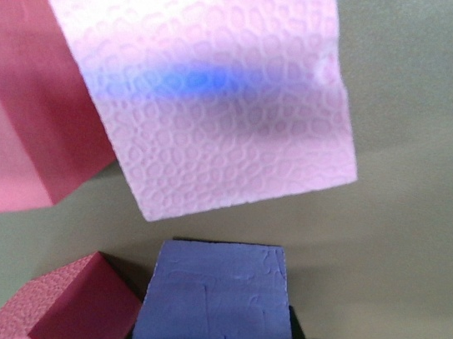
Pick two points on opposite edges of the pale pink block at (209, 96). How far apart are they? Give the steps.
Real size ≈ 5.7 cm
Opposite edges: (99, 110), (341, 80)
Size in the image = sqrt((341 - 99)^2 + (110 - 80)^2) = 244 px
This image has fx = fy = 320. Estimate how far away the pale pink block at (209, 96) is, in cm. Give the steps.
Depth = focal length * real size / size in the image = 320 * 5.7 / 244 = 7.5 cm
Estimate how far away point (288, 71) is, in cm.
6.9
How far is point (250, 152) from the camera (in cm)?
7.9
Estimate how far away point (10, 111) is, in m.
0.086
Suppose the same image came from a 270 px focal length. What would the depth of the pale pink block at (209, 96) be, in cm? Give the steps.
Depth = focal length * real size / size in the image = 270 * 5.7 / 244 = 6.3 cm
